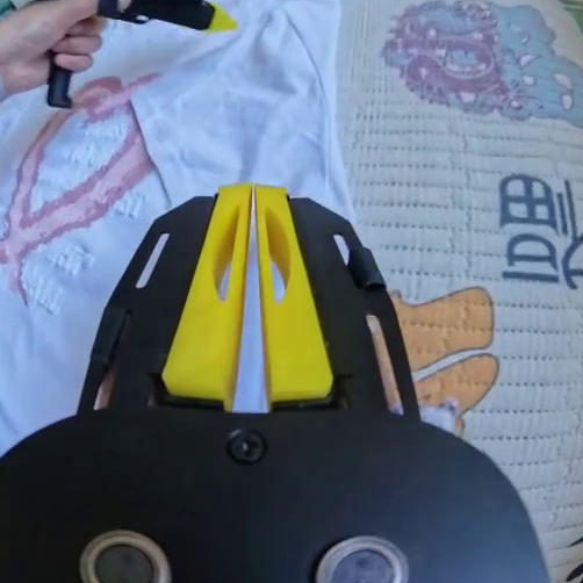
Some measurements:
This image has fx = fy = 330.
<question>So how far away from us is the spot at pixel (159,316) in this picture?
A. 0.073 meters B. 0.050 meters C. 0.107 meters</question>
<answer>A.</answer>
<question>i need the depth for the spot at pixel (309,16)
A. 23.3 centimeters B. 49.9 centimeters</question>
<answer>A.</answer>
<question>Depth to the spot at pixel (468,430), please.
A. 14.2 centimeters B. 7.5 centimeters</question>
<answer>A.</answer>
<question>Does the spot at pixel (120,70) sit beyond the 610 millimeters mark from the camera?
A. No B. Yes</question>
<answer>A.</answer>
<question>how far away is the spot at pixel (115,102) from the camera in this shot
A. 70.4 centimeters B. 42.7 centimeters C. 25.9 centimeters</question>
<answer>C.</answer>
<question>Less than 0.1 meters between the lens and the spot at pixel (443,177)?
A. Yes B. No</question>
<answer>B.</answer>
